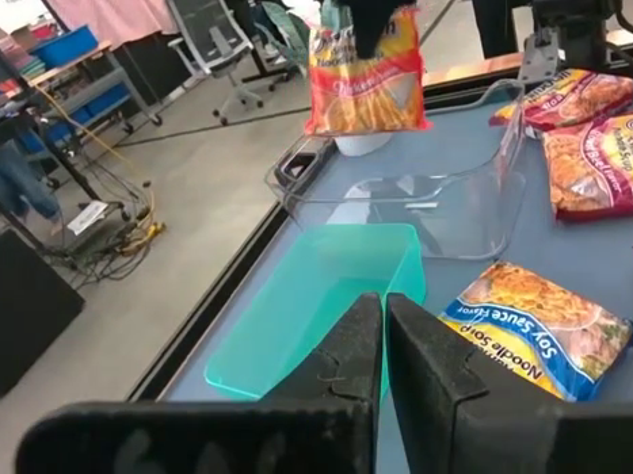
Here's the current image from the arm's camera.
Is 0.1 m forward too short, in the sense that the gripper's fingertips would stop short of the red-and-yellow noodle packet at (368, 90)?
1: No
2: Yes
2
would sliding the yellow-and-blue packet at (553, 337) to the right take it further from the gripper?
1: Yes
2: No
1
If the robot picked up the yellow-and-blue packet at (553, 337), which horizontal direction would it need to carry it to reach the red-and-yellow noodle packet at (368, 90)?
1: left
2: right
1
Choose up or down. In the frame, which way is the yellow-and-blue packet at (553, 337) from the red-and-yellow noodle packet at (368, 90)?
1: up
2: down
2
